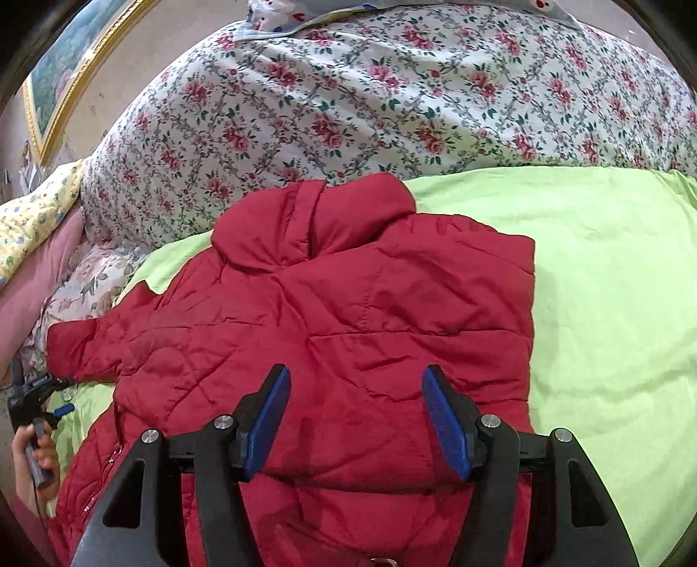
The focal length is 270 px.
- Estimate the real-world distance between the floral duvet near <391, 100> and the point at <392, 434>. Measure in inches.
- Between the floral duvet near <391, 100> and the point at <392, 434>, the distance is 14.6in.
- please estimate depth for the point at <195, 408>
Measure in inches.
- The range from the camera to the point at <195, 408> is 5.9in.
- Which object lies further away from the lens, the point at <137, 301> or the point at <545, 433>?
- Measured from the camera, the farther of the point at <137, 301> and the point at <545, 433> is the point at <137, 301>.
